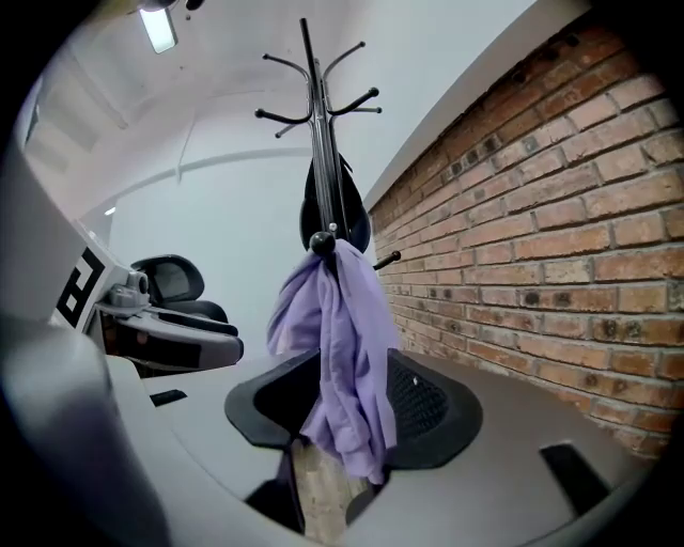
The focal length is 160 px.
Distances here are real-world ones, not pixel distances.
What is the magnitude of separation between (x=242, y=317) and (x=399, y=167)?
1284 millimetres

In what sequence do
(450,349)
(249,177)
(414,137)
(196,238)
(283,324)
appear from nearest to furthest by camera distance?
(283,324) < (414,137) < (450,349) < (196,238) < (249,177)

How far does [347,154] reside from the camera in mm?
944

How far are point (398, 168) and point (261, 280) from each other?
1054 mm

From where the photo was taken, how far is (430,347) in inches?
24.96

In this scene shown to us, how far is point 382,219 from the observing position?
94.9cm

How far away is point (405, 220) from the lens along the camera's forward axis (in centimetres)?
72.8

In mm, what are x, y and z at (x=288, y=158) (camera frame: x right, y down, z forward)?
(-483, -954, 1151)

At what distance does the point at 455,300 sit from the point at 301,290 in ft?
1.783

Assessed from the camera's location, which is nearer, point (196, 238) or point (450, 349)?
point (450, 349)

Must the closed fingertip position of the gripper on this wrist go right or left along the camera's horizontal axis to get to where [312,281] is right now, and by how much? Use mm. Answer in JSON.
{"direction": "left", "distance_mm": 27}

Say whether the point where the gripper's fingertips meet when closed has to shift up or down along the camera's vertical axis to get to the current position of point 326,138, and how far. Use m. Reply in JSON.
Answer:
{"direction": "up", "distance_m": 0.317}

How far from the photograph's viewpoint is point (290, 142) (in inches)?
44.60

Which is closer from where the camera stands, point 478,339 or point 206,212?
point 478,339

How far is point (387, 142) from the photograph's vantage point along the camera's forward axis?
50.8 cm

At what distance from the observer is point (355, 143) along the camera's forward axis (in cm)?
79.7

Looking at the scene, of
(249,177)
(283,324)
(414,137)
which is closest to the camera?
(283,324)

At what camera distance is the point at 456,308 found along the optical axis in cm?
48.8

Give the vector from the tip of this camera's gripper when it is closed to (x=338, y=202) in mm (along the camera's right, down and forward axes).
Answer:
(-5, -170, 151)

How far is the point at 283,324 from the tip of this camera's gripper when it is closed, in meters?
0.076

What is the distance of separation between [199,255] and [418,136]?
1.457 meters

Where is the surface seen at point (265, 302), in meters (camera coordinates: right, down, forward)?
(-0.561, 0.217, 1.055)

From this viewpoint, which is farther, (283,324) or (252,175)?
(252,175)

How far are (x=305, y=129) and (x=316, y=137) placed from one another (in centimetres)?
140.2

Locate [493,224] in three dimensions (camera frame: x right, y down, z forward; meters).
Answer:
(0.394, -0.126, 0.332)

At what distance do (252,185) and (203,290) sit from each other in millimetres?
1014

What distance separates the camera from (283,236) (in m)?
1.114
